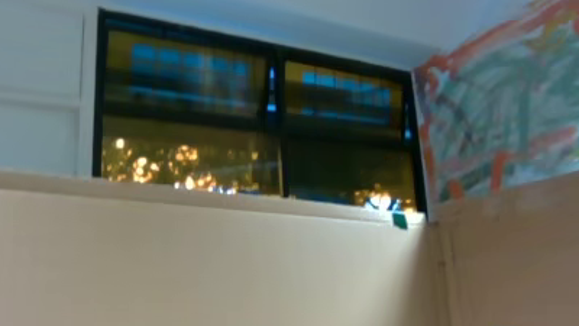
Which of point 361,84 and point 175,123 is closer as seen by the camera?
point 175,123

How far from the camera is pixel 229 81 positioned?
302.7 centimetres

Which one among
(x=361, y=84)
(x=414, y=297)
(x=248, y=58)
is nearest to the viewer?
(x=414, y=297)

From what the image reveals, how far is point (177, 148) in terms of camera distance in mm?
2765

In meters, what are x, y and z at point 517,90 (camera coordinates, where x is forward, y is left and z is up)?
(2.726, -1.247, 0.395)

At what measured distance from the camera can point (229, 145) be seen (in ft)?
9.619

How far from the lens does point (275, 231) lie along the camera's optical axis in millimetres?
977

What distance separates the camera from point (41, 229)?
2.386 feet

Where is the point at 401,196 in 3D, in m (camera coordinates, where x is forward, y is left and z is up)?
(3.331, -0.768, -0.235)

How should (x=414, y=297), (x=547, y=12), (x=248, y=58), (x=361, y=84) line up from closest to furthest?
(x=414, y=297) → (x=547, y=12) → (x=248, y=58) → (x=361, y=84)

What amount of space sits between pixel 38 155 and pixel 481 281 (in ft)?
7.197

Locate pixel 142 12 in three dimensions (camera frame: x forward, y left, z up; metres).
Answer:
(2.776, 0.880, 0.897)

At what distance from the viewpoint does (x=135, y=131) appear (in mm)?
2665

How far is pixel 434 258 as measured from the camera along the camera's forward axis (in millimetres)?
1214

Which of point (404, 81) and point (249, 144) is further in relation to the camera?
point (404, 81)

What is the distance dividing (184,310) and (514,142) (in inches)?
93.66

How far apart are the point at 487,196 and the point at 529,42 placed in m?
1.923

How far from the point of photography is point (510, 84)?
108.92 inches

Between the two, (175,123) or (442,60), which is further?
(442,60)

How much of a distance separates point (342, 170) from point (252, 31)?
1068 millimetres

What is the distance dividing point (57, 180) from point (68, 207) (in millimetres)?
51

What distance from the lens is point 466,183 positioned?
2945 mm

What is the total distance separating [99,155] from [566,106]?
2445mm
